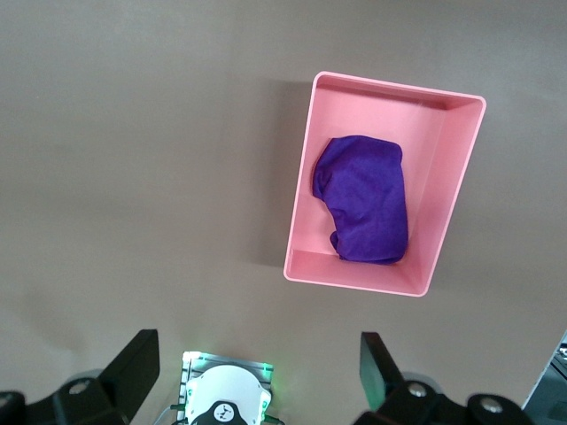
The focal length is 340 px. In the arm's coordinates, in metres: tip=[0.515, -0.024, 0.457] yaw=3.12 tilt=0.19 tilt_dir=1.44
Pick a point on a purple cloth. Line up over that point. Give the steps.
Purple cloth: at (357, 176)
Going straight down, the gripper lands at: (282, 168)
Gap right in the image ≈ 0.126 m
Gap up in the image ≈ -0.008 m
Image right, in the arm's axes = (cos(yaw), sin(yaw)) = (cos(3.12), sin(3.12)) = (-1.000, 0.022)
Image up, in the arm's axes = (-sin(yaw), cos(yaw)) = (-0.022, -1.000)
Move = gap right * image right + gap up * image up = 0.126 * (-1.000, 0.022) + (-0.008) * (-0.022, -1.000) = (-0.126, 0.011) m
New position = tip + move = (0.515, -0.024) + (-0.126, 0.011) = (0.389, -0.013) m
Distance to move = sqrt((-0.126)^2 + 0.011^2) = 0.126 m
Lined up before moving (within 0.02 m)? 0.126 >= 0.02, so no
